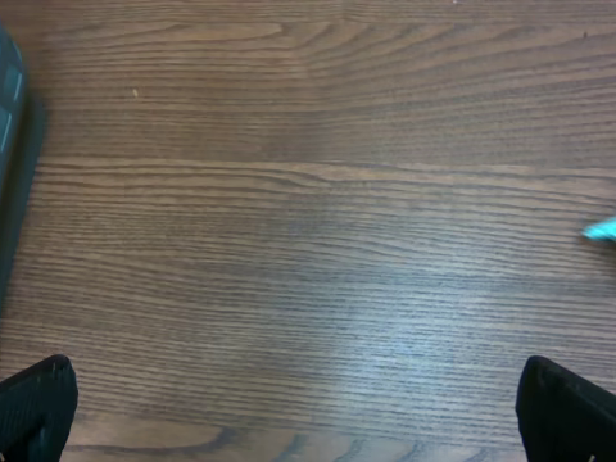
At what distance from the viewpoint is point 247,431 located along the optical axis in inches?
8.51

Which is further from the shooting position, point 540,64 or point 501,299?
point 540,64

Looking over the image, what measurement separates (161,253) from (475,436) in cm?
20.2

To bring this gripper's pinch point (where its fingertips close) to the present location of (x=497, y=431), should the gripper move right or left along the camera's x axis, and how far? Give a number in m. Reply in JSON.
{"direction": "right", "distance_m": 0.101}

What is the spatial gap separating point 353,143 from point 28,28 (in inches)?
11.04

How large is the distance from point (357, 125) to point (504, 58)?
4.67 inches

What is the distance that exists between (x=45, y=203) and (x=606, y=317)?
13.59 inches

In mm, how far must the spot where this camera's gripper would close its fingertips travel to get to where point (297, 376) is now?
138

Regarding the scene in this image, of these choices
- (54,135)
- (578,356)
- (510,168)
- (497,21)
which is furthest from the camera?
(497,21)

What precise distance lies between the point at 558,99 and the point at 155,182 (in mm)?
275

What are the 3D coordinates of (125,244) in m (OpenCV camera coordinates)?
(-0.115, 0.008, 0.256)

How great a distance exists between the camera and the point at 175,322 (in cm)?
23.8

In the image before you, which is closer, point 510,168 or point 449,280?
point 449,280

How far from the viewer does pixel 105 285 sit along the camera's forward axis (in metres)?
0.25

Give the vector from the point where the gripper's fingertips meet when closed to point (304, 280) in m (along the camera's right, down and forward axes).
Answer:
(0.003, -0.005, 0.150)

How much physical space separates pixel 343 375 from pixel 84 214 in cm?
19.1

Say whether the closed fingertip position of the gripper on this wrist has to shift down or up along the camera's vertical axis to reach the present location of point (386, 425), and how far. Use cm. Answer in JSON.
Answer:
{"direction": "down", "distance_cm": 6.6}

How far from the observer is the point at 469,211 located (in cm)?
25.7

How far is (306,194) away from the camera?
0.867ft

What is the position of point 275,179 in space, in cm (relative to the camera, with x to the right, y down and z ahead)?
(-2.1, -3.3, 26.9)

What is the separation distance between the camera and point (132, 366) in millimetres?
229

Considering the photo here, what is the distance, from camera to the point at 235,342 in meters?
0.23

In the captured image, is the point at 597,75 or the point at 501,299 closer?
the point at 501,299

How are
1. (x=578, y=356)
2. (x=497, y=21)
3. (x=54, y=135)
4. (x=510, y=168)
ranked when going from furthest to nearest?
(x=497, y=21) > (x=54, y=135) > (x=510, y=168) > (x=578, y=356)

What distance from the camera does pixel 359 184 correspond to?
26.6 cm

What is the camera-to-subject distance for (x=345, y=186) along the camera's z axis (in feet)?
0.87

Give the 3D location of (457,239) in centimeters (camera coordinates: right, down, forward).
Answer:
(8.8, 0.5, 25.1)
